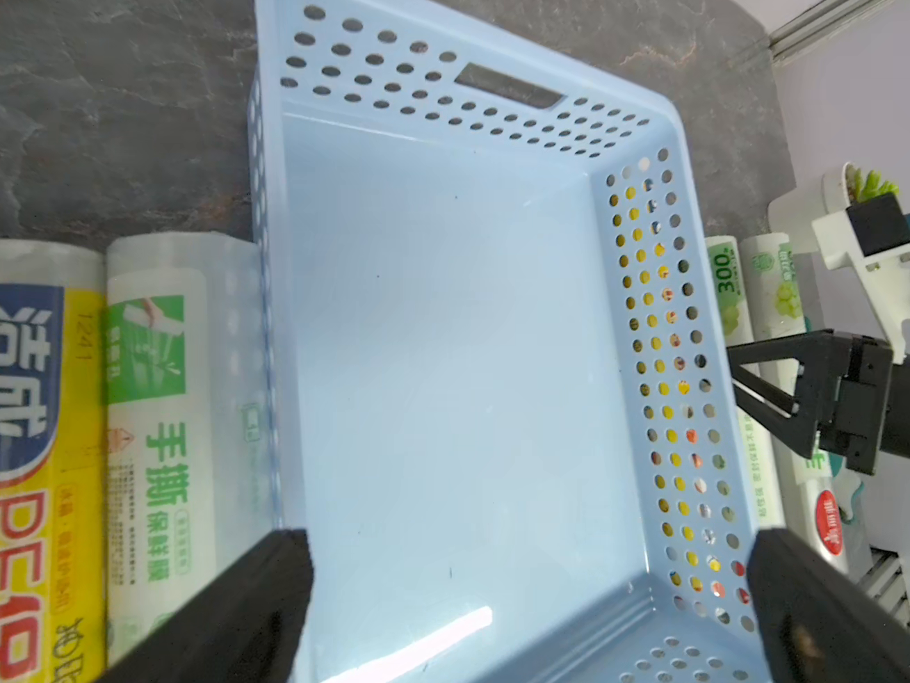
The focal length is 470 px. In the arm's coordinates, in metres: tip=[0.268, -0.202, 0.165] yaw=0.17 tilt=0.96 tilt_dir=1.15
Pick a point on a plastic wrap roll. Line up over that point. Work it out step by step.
Plastic wrap roll: pixel (188, 380)
Going straight down, the gripper lands at: (307, 488)
Offset right in the image ≈ -0.054 m
Offset up in the image ≈ 0.038 m
Image right, in the arm's axes = (cos(yaw), sin(yaw)) = (cos(0.17), sin(0.17)) = (0.986, 0.169)
Image up, in the arm's axes = (-sin(yaw), cos(yaw)) = (-0.169, 0.986)
Move = offset right × image right + offset up × image up = -0.054 × (0.986, 0.169) + 0.038 × (-0.169, 0.986) = (-0.060, 0.028) m
Goal = tip + move = (0.268, -0.202) + (-0.060, 0.028) = (0.208, -0.174) m
Length of the move = √((-0.060)² + 0.028²) = 0.066 m
Lined up to begin with (within 0.02 m)? 0.066 ≥ 0.02, so no
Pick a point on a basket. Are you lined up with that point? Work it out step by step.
Basket: pixel (512, 470)
Going straight down, the gripper lands at: (307, 488)
Offset right in the image ≈ 0.114 m
Offset up in the image ≈ 0.003 m
Image right, in the arm's axes = (cos(yaw), sin(yaw)) = (cos(0.17), sin(0.17)) = (0.986, 0.169)
Image up, in the arm's axes = (-sin(yaw), cos(yaw)) = (-0.169, 0.986)
Move = offset right × image right + offset up × image up = 0.114 × (0.986, 0.169) + 0.003 × (-0.169, 0.986) = (0.112, 0.022) m
Goal = tip + move = (0.268, -0.202) + (0.112, 0.022) = (0.380, -0.180) m
Length of the move = √(0.112² + 0.022²) = 0.114 m
Lined up (within 0.02 m)? 0.114 ≥ 0.02, so no
